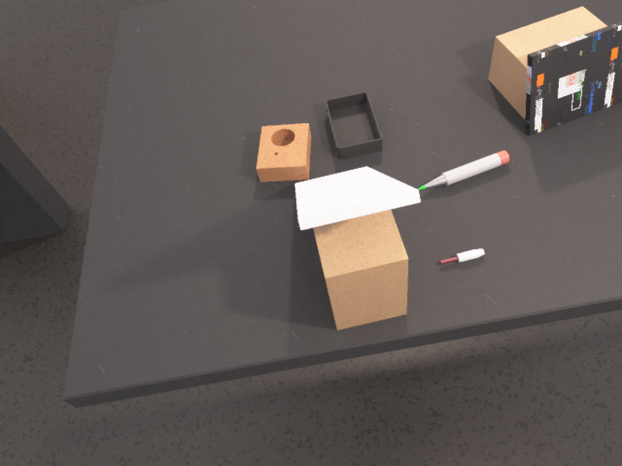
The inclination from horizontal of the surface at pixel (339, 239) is 0 degrees.
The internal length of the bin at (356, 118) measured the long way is 8.2 cm.
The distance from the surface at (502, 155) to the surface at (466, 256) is 13.3 cm.
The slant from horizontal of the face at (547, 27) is 0 degrees.
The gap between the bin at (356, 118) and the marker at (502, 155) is 7.6 cm.
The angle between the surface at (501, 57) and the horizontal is 90 degrees.
